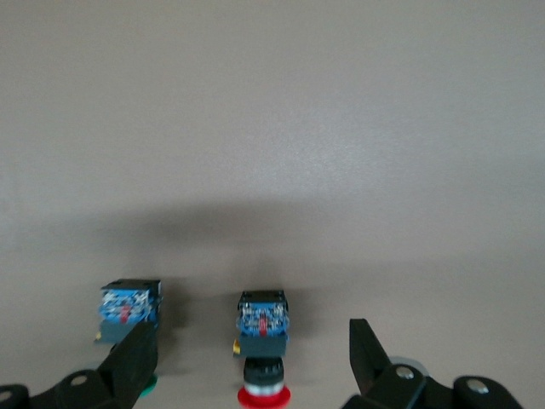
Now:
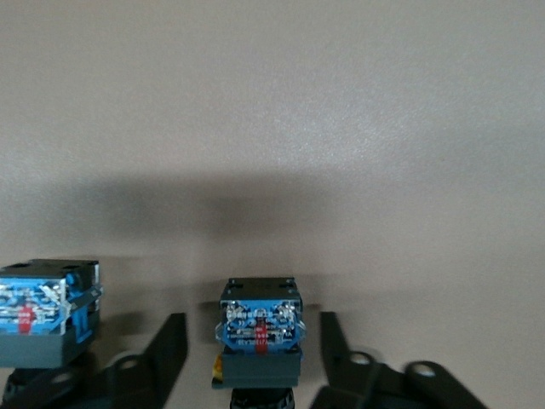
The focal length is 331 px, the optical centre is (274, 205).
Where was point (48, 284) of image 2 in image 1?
[138, 293]
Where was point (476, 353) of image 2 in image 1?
[401, 340]
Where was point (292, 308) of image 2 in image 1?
[281, 308]
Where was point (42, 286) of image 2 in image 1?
[135, 294]
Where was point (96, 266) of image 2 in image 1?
[159, 283]
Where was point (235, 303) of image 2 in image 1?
[247, 305]
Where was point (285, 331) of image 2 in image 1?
[277, 322]
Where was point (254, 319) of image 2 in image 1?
[258, 314]
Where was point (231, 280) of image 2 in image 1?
[244, 292]
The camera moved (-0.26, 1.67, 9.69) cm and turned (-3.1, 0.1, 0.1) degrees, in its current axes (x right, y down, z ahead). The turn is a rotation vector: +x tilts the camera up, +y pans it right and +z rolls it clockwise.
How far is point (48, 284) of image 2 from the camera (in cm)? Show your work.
In image 1: (138, 293)
Lens distortion: small
Corrected for the turn = (138, 293) rotated by (3.1, -0.1, -0.1) degrees = (139, 274)
Disparity in x = 139 - 48 = 91 px
Pixels from centre = 139 - 274 = -135 px
Depth = (focal length · move right - pixels from centre · move ahead) / disparity = (331 · (-0.26) - (-135) · 9.69) / 91 = (-86.06 - (-1308.15)) / 91 = 1222.09 / 91 = 13.4 cm
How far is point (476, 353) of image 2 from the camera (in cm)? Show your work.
In image 1: (401, 340)
Lens distortion: small
Corrected for the turn = (401, 340) rotated by (3.1, -0.1, -0.1) degrees = (398, 319)
Disparity in x = 398 - 476 = -78 px
Pixels from centre = 398 - 274 = 124 px
Depth = (focal length · move right - pixels from centre · move ahead) / disparity = (331 · (-0.26) - 124 · 9.69) / (-78) = (-86.06 - 1201.56) / (-78) = -1287.62 / (-78) = 16.5 cm
